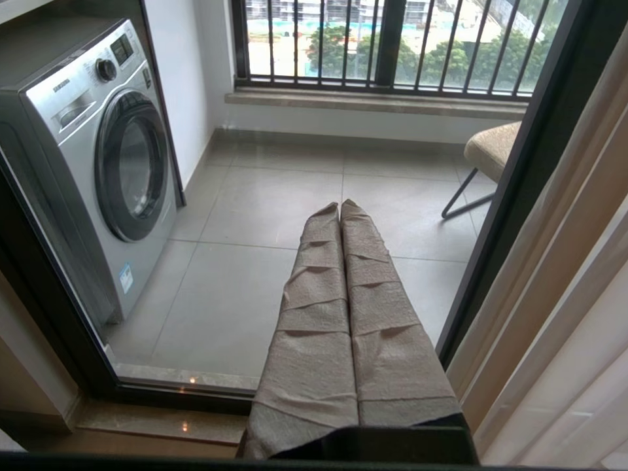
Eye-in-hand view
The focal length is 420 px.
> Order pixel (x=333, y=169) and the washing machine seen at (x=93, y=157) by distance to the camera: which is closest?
That would be the washing machine seen at (x=93, y=157).
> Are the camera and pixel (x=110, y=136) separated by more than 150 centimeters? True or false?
false
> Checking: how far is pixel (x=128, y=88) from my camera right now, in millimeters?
It's roughly 1220 millimeters from the lens.
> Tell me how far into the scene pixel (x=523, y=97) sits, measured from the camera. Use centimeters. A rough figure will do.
Somewhere near 203 centimeters.
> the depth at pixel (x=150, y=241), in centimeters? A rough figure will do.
Around 146 centimeters.
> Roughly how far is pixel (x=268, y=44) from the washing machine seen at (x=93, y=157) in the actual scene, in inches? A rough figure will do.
48 inches
